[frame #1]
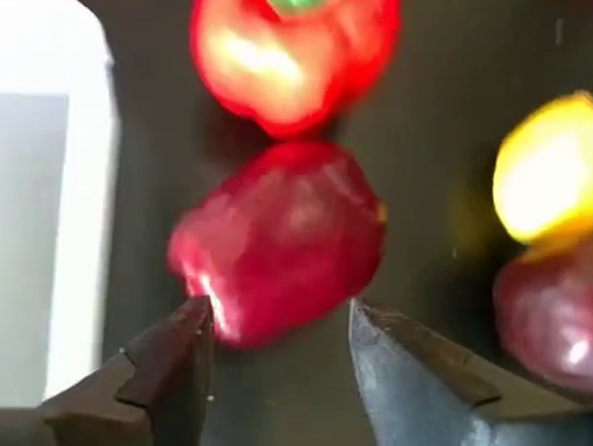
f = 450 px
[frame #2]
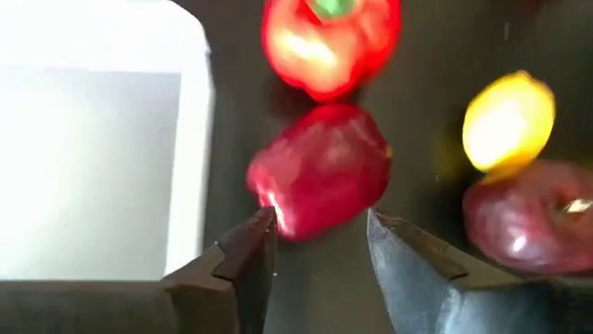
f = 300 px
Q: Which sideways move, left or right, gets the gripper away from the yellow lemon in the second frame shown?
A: left
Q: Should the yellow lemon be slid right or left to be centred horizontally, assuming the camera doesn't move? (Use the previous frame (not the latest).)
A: left
